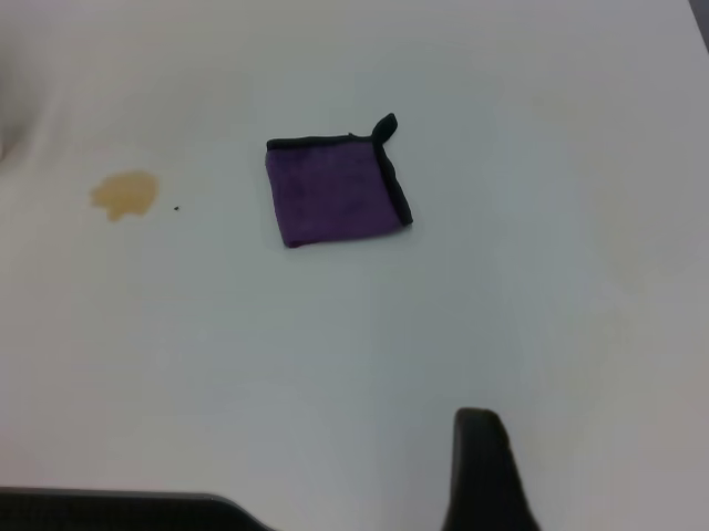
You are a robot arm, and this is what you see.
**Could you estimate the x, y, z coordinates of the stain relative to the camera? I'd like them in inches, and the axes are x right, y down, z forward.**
(-7.7, -2.7, 23.4)

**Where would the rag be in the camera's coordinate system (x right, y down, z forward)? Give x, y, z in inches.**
(-0.5, -2.7, 23.2)

